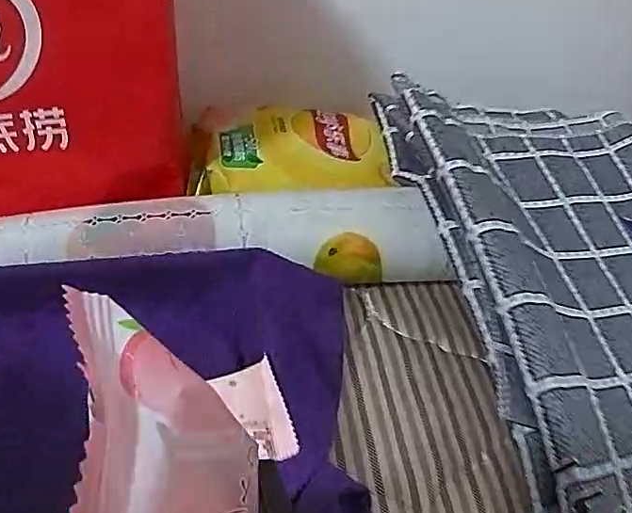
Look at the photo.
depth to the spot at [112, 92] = 30.5 cm
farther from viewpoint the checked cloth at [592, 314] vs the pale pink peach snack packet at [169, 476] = The checked cloth
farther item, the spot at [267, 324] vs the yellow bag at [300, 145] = The yellow bag at [300, 145]
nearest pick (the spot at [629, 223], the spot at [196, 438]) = The spot at [196, 438]
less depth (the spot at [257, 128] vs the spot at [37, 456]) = The spot at [37, 456]
